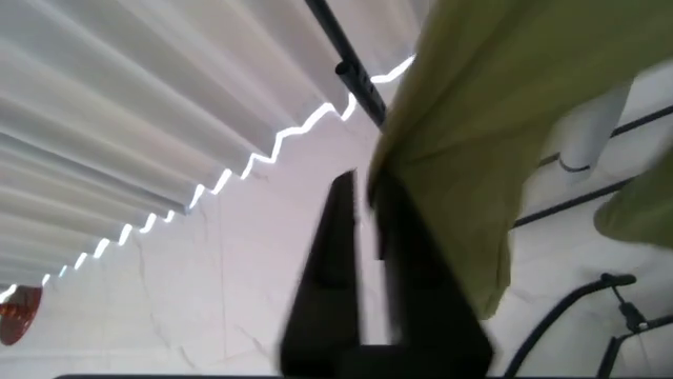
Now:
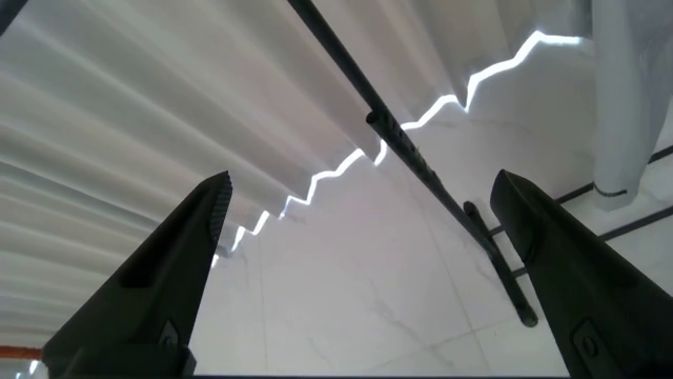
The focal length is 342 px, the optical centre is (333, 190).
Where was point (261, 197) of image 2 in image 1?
[222, 154]
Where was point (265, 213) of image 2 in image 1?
[227, 171]
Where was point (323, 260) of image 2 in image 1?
[286, 220]
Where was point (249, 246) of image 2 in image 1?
[209, 205]
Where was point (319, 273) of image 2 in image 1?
[282, 232]
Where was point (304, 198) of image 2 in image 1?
[269, 156]
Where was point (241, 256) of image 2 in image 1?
[200, 214]
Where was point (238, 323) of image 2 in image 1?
[198, 282]
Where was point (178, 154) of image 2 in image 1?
[126, 102]
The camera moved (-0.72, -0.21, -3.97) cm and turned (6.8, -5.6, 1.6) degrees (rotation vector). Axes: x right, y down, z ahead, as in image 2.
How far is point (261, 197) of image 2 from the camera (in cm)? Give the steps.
In image 1: (222, 154)
Lens distortion: small
Corrected for the turn = (222, 154) rotated by (-6.8, 5.6, -1.6) degrees = (258, 198)
Parallax in x = 258 − 261 = -3 px, too small to triangulate
Depth by eye ≈ 143.0 cm
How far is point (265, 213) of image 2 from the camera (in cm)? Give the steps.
In image 1: (227, 171)
Lens distortion: small
Corrected for the turn = (227, 171) rotated by (-6.8, 5.6, -1.6) degrees = (263, 214)
Parallax in x = 263 − 265 = -2 px, too small to triangulate
Depth by eye ≈ 154.9 cm
